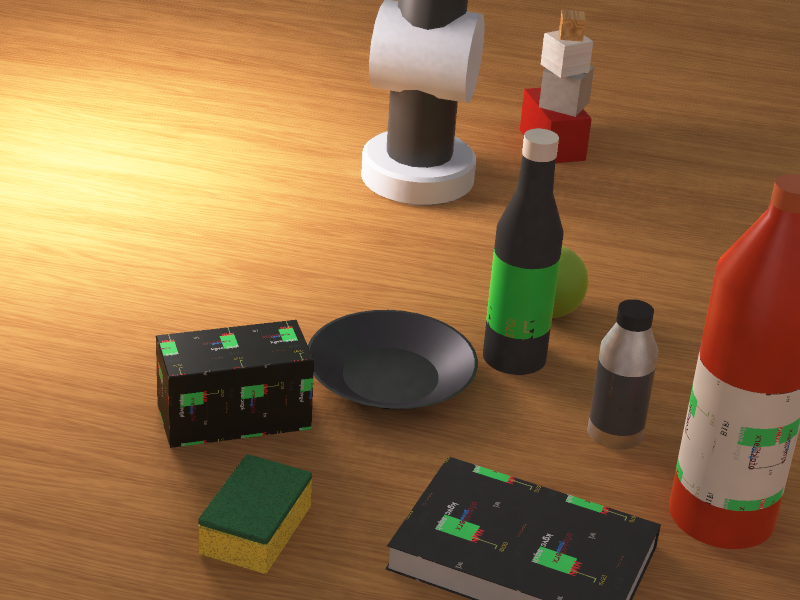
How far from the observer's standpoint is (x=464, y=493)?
1.28 meters

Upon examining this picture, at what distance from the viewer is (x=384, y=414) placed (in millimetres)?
1402

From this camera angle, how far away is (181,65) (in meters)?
1.99

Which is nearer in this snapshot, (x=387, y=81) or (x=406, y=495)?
(x=406, y=495)

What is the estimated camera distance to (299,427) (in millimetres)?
1372

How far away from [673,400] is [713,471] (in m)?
0.20

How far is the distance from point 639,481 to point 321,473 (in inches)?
10.61

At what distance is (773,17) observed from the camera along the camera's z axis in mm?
2244

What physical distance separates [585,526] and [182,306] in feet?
1.58

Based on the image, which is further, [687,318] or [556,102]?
[556,102]

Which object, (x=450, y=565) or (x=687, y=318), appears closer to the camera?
(x=450, y=565)

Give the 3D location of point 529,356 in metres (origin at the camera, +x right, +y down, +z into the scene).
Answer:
(0.119, 0.052, 1.457)

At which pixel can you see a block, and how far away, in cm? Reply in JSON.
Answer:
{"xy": [566, 55], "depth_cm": 177.2}

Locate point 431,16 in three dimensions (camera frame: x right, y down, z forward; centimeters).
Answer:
(3.3, -29.3, 163.8)

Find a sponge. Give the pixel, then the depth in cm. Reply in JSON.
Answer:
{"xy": [255, 513], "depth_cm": 122.5}

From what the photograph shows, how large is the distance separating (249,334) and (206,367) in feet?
0.20

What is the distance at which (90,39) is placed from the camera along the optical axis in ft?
6.68

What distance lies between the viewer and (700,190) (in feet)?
5.88

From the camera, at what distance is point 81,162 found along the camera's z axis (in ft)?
5.77
